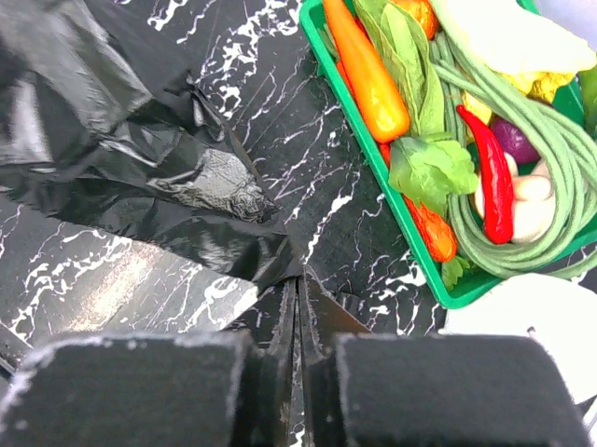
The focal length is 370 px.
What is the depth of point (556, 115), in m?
0.37
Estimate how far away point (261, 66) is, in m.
0.46
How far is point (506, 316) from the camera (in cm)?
34.3
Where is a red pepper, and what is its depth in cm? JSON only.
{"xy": [498, 191], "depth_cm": 37.8}
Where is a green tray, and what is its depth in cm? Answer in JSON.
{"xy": [476, 283], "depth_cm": 38.6}
